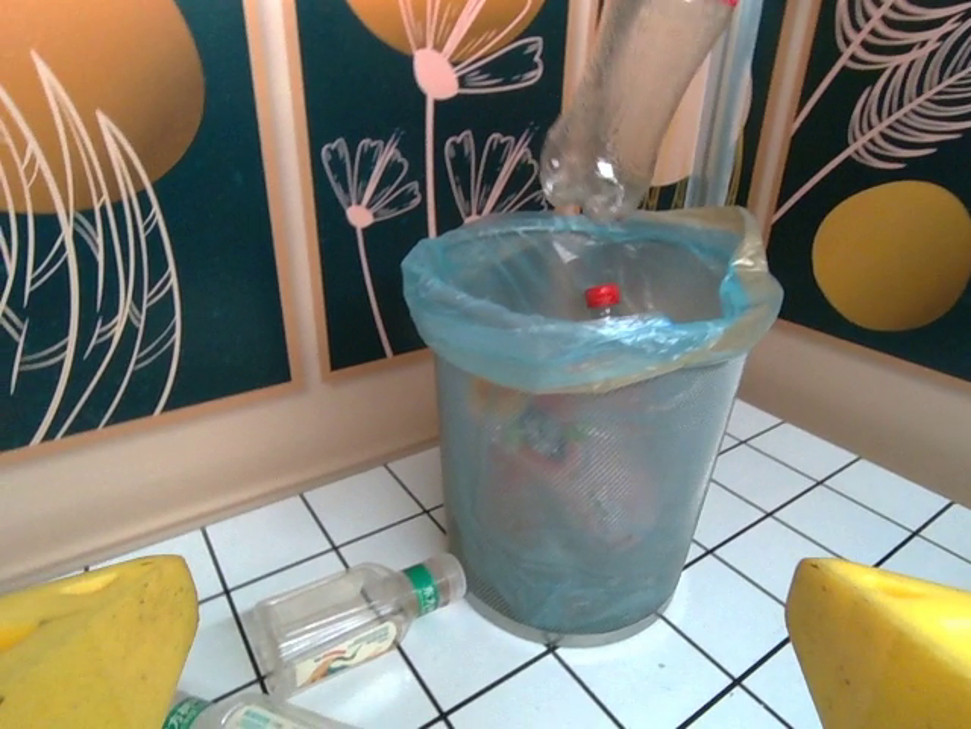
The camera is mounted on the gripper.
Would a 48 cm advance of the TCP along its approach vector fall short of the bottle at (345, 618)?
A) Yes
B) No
B

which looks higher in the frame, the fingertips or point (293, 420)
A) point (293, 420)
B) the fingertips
A

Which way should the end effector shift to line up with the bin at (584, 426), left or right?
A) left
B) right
B

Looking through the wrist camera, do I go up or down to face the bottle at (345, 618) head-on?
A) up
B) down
B

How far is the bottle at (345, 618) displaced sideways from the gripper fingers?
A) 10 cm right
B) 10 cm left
B

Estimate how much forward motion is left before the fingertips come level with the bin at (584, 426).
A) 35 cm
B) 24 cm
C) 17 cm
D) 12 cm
B

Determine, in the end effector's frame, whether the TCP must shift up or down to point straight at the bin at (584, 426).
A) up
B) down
B

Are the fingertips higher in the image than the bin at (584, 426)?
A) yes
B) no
B

